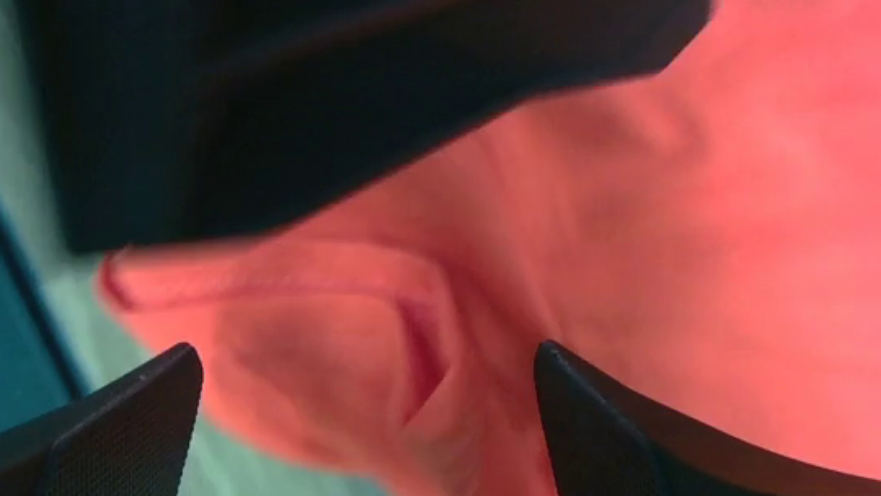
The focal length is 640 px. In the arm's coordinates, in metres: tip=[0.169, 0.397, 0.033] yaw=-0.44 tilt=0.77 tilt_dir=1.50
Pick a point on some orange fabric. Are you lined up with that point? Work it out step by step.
Orange fabric: at (695, 224)
Going straight down, the gripper lands at: (382, 342)
Gap right in the picture ≈ 0.071 m
Gap up in the picture ≈ 0.031 m
Picture right, in the arm's axes = (cos(yaw), sin(yaw)) = (cos(-0.44), sin(-0.44)) = (0.905, -0.426)
Picture up, in the arm's axes = (-sin(yaw), cos(yaw)) = (0.426, 0.905)
Move = gap right × picture right + gap up × picture up = 0.071 × (0.905, -0.426) + 0.031 × (0.426, 0.905) = (0.077, -0.002) m
Goal = tip + move = (0.169, 0.397) + (0.077, -0.002) = (0.246, 0.395) m
Distance to move = √(0.077² + (-0.002)²) = 0.077 m
Lined up (within 0.02 m)? 0.077 ≥ 0.02, so no
